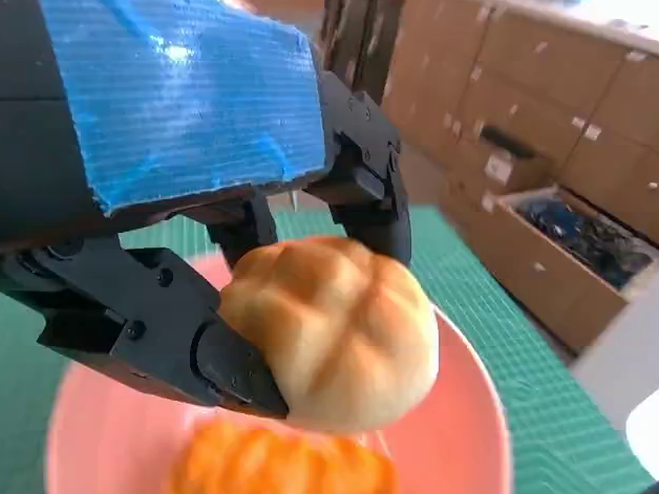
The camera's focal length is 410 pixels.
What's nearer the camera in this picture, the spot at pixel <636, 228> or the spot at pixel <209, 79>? spot at pixel <209, 79>
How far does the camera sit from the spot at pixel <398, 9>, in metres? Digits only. 2.41
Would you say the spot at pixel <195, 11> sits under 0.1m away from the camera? Yep
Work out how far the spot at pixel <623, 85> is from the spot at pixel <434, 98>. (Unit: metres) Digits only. 0.92
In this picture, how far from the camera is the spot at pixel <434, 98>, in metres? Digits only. 2.18
